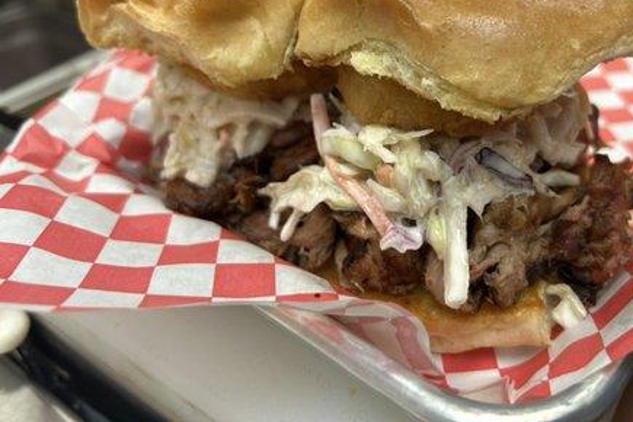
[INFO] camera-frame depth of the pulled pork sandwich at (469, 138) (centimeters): 29.6
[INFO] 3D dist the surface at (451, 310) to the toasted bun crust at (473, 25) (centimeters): 7.7
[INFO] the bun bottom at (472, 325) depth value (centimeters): 29.1
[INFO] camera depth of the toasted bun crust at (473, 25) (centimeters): 27.1
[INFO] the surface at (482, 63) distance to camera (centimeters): 26.9
